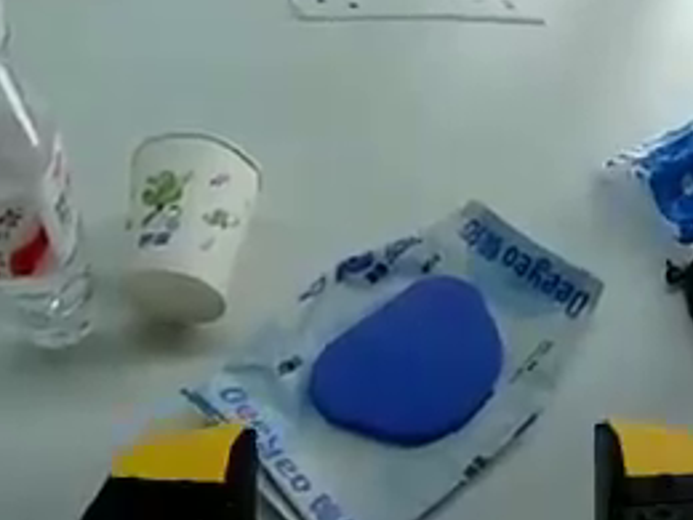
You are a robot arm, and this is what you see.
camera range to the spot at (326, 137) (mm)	390
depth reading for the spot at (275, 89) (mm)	419
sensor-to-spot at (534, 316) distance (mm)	297
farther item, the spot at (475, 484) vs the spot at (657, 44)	spot at (657, 44)
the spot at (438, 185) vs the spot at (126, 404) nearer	spot at (126, 404)
